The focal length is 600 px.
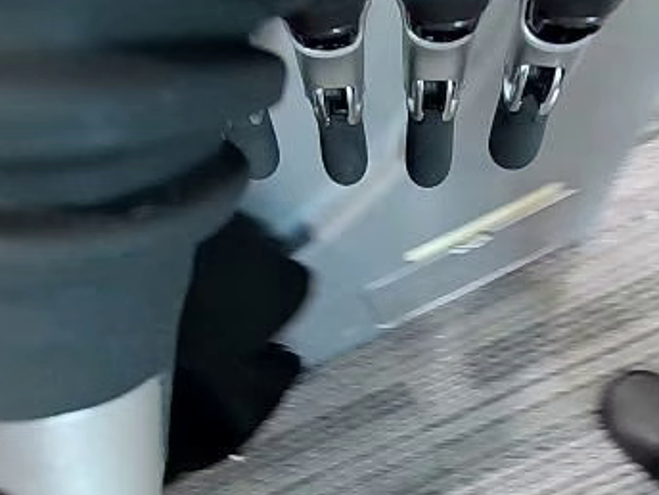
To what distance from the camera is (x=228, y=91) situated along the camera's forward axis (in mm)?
60

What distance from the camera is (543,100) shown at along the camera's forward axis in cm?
14.7

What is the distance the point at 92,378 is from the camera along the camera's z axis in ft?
0.244

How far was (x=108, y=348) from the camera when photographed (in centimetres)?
7.2

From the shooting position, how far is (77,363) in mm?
72

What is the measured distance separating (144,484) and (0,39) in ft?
0.223

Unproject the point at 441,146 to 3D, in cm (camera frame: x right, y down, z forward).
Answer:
(3.1, -2.7, 16.6)

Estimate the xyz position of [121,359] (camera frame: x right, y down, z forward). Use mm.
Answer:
(-25, 14, 75)

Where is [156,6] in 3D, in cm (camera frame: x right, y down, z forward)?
(-1.3, -1.9, 5.1)

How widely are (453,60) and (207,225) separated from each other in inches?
3.65

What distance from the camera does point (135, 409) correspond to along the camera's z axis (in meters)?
0.082

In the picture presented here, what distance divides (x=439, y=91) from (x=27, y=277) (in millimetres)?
113

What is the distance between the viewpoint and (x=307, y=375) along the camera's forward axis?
0.464 metres

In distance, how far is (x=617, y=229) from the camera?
0.455 m

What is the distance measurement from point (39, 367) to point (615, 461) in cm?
43.2

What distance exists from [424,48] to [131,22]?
9.9 cm

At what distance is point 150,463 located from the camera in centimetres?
9.2

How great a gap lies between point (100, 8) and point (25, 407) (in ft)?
0.163
